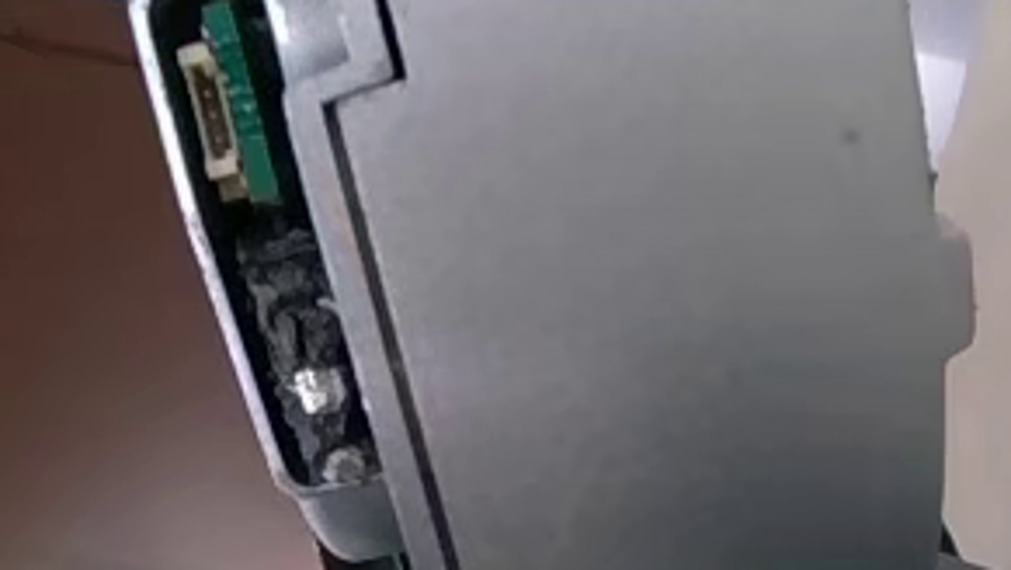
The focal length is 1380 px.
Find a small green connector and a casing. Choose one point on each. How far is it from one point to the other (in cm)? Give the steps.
Small green connector: at (220, 81), depth ≈ 9.0 cm
Casing: at (620, 172), depth ≈ 7.1 cm
Difference across the image ≈ 2.7 cm
Depth difference = 9.0 − 7.1 = 1.9 cm
Total distance = √(difference across the image² + depth difference²) = √(2.7² + 1.9²) = 3.3 cm
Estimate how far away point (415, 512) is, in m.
0.075
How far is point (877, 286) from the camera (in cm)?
7.5
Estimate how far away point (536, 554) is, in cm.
7.7
